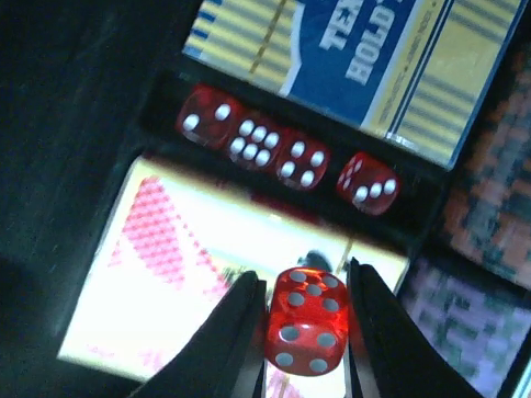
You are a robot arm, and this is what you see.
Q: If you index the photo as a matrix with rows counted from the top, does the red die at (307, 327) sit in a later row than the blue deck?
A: Yes.
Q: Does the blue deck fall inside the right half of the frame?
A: Yes.
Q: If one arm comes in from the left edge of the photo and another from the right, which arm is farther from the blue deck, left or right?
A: Left.
